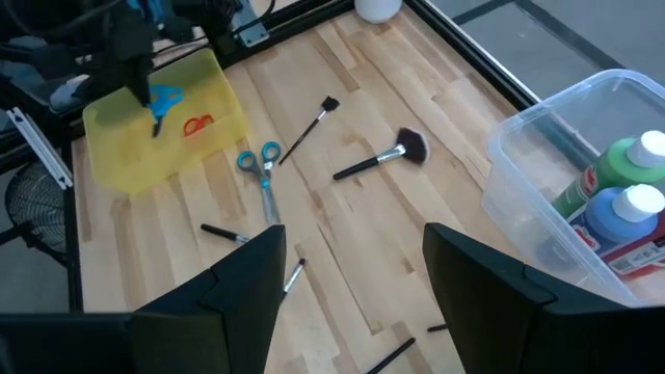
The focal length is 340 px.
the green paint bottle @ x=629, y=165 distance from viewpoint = 12.5 in
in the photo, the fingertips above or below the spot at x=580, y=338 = Above
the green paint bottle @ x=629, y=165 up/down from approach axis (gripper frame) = Down by 1.5 in
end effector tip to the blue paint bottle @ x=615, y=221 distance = 12.0 in
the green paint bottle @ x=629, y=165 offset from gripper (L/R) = Right by 10.8 in
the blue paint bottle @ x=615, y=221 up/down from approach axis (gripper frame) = Down by 3.1 in
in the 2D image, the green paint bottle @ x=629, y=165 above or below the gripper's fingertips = Above
